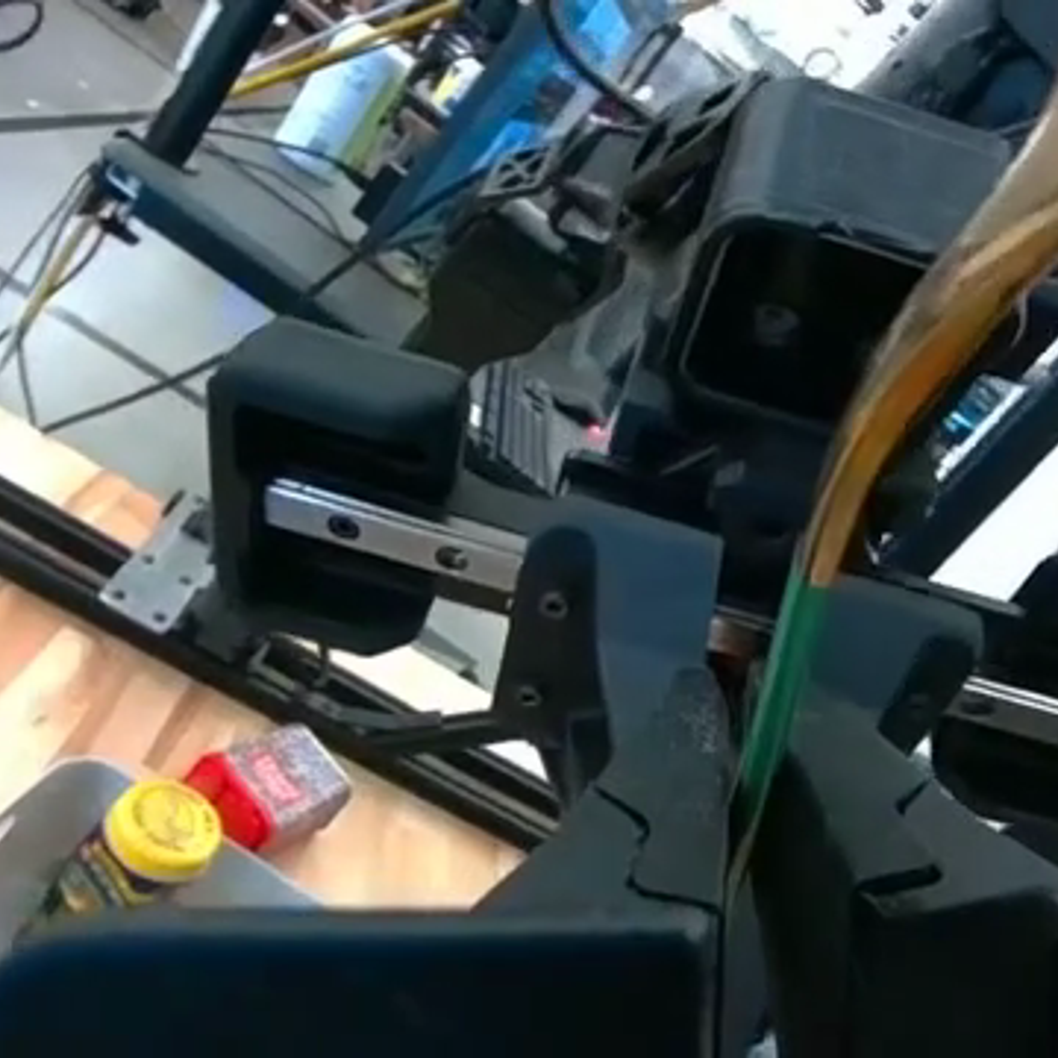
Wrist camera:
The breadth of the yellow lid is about 4.9 centimeters.
